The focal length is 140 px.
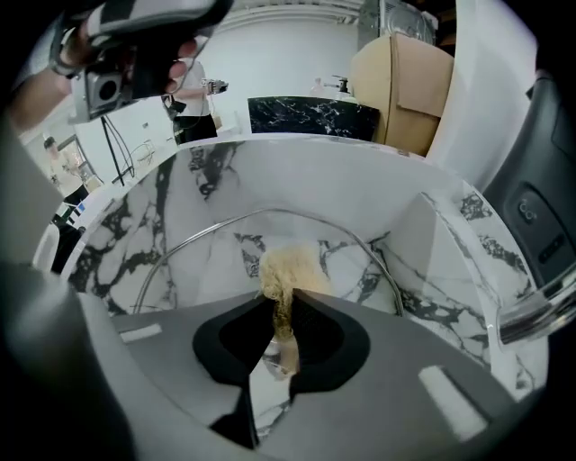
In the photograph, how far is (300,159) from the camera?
136 millimetres

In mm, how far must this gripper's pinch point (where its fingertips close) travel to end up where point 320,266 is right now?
123

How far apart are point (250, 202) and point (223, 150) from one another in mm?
77

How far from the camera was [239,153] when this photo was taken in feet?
0.440

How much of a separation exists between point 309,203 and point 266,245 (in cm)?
10.6

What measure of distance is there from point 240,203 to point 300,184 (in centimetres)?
8.9

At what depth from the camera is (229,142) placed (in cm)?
12.5

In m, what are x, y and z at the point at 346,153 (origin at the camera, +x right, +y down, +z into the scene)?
(0.062, -0.075, 0.125)

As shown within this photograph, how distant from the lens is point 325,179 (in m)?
0.151

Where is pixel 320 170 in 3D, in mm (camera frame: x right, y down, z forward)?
(38, -61, 143)

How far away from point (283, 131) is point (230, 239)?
48.5 centimetres

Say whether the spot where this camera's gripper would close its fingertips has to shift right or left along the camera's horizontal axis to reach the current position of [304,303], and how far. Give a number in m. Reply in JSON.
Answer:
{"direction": "right", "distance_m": 0.019}

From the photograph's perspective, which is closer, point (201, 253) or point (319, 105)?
point (201, 253)

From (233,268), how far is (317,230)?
0.496 ft

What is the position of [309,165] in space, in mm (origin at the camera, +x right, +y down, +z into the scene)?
(25, -66, 140)

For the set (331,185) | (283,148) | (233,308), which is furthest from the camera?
(331,185)

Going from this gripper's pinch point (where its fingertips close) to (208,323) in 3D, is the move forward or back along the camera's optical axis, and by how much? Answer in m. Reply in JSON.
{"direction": "back", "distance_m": 0.055}

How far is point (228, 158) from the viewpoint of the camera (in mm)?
138

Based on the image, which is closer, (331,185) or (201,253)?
(331,185)

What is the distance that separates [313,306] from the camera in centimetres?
7.7

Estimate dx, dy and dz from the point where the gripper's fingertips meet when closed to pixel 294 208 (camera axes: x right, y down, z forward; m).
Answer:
(0.019, -0.077, 0.084)

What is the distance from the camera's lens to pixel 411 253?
0.512ft

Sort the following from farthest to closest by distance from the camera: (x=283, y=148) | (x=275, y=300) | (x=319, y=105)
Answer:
1. (x=319, y=105)
2. (x=283, y=148)
3. (x=275, y=300)

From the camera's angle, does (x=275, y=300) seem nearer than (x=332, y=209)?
Yes

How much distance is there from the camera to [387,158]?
120 mm

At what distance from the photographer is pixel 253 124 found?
0.470 m

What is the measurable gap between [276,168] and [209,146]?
0.081 meters
